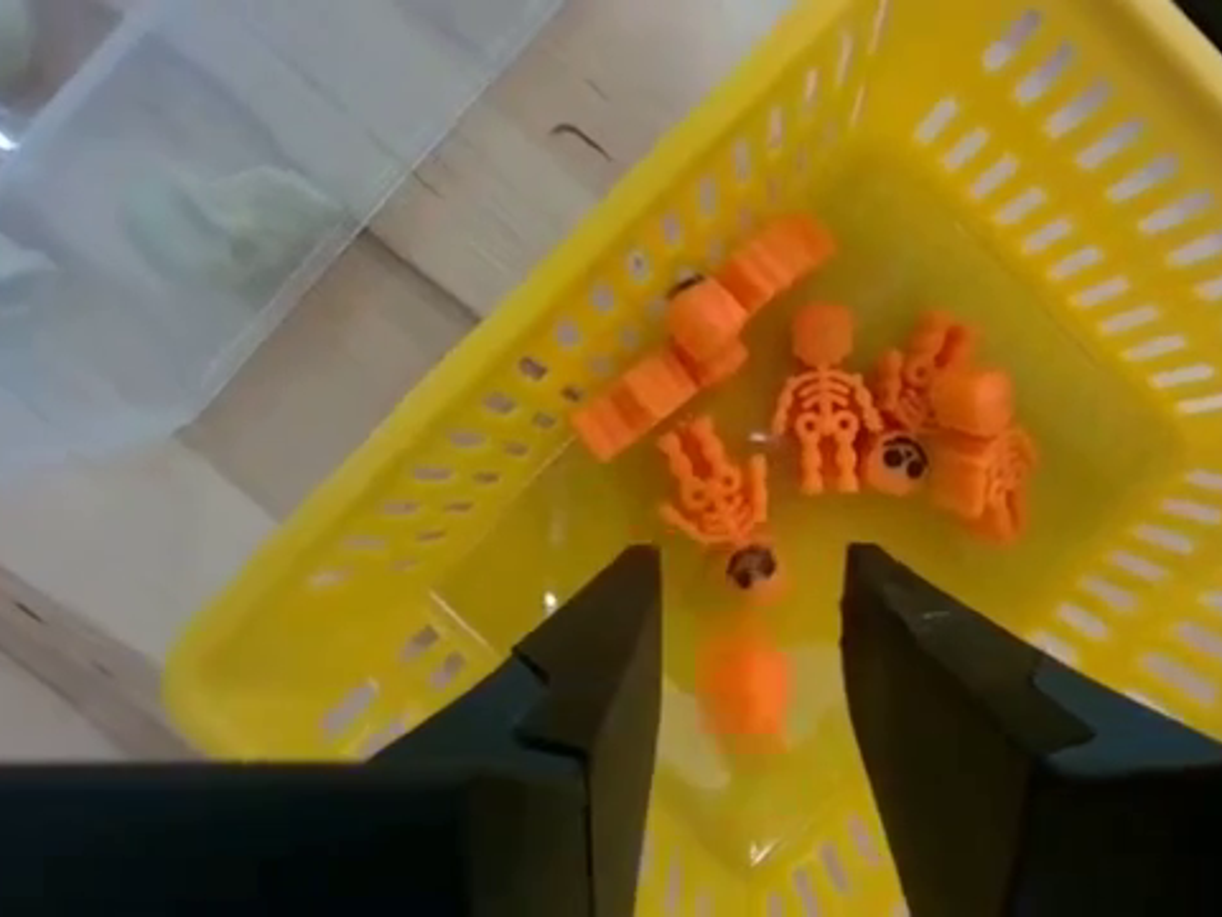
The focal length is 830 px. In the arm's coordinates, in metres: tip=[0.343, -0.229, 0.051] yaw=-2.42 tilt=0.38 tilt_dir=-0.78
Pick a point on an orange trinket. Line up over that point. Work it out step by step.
Orange trinket: pixel (747, 686)
Going straight down, the gripper lands at: (755, 565)
Offset right in the picture ~ -0.001 m
Offset up in the picture ~ -0.023 m
Picture right, in the arm's axes = (cos(yaw), sin(yaw)) = (cos(-2.42), sin(-2.42)) = (-0.751, -0.661)
Picture up, in the arm's axes = (-sin(yaw), cos(yaw)) = (0.661, -0.751)
Move = offset right * picture right + offset up * picture up = -0.001 * (-0.751, -0.661) + (-0.023) * (0.661, -0.751) = (-0.014, 0.018) m
New position = tip + move = (0.343, -0.229) + (-0.014, 0.018) = (0.329, -0.211) m
Length of the move = sqrt((-0.014)**2 + 0.018**2) = 0.023 m
Lined up before moving (within 0.02 m)? 0.023 >= 0.02, so no
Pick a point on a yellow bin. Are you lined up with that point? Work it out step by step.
Yellow bin: pixel (1205, 383)
Going straight down, the gripper lands at: (755, 565)
Offset right in the picture ~ 0.081 m
Offset up in the picture ~ 0.033 m
Picture right, in the arm's axes = (cos(yaw), sin(yaw)) = (cos(-2.42), sin(-2.42)) = (-0.751, -0.661)
Picture up, in the arm's axes = (-sin(yaw), cos(yaw)) = (0.661, -0.751)
Move = offset right * picture right + offset up * picture up = 0.081 * (-0.751, -0.661) + 0.033 * (0.661, -0.751) = (-0.039, -0.078) m
New position = tip + move = (0.343, -0.229) + (-0.039, -0.078) = (0.304, -0.307) m
Length of the move = sqrt((-0.039)**2 + (-0.078)**2) = 0.087 m
Lined up (within 0.02 m)? 0.087 >= 0.02, so no
